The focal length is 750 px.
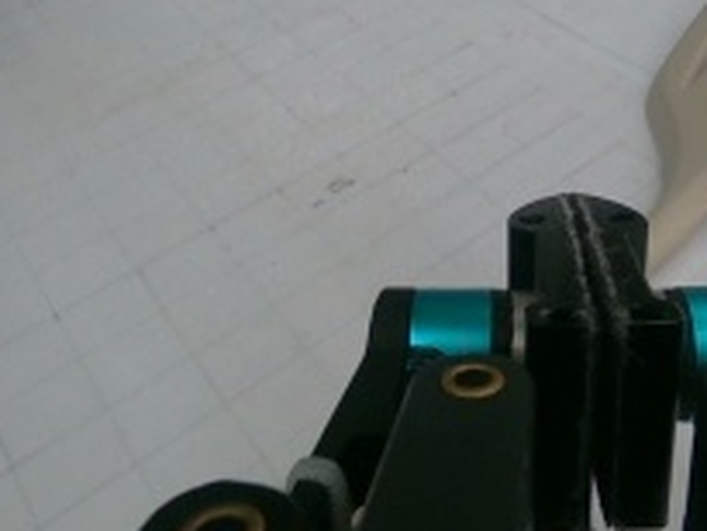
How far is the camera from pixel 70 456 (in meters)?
0.20

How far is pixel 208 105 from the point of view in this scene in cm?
28.2

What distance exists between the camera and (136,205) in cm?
25.4

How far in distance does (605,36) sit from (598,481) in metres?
0.23

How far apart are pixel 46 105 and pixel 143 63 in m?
0.04

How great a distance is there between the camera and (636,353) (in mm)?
69

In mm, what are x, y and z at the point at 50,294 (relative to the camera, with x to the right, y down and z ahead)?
(-86, 8, 237)

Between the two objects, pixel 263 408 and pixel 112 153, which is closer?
pixel 263 408

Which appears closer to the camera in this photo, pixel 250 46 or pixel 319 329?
pixel 319 329

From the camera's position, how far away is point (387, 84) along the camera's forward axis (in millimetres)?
272

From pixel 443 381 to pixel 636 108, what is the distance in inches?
8.06

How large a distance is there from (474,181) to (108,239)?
11.4 centimetres

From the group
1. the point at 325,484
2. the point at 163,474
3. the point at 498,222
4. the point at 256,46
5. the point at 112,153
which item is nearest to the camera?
the point at 325,484

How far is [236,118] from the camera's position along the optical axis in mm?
274

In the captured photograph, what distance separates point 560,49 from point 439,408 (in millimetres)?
234

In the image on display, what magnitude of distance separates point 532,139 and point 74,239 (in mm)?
147

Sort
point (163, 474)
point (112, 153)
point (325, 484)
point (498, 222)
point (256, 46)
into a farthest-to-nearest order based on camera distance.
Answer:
point (256, 46) → point (112, 153) → point (498, 222) → point (163, 474) → point (325, 484)

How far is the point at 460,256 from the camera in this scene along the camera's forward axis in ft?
0.70

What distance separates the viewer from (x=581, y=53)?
0.867 ft

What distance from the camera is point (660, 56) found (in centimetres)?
25.6

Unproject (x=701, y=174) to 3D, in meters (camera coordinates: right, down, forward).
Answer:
(0.098, -0.026, 0.198)

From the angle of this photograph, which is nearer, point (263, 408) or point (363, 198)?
point (263, 408)

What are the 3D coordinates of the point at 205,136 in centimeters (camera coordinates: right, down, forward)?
(-5.0, -4.5, 27.2)
